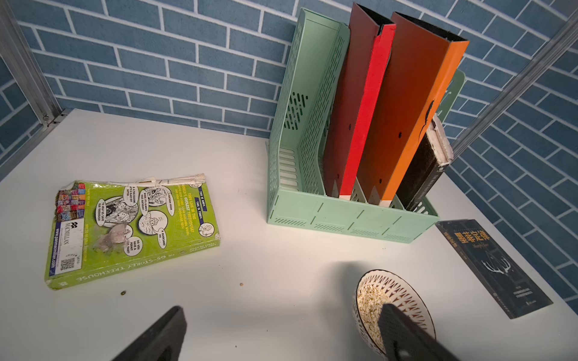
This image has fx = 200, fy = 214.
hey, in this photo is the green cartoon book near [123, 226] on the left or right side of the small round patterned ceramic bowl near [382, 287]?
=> Left.
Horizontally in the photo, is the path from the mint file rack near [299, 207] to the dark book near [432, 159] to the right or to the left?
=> Right.
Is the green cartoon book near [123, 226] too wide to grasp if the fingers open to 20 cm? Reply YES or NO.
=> NO.
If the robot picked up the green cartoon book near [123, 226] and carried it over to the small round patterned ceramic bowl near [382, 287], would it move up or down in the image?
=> Down.
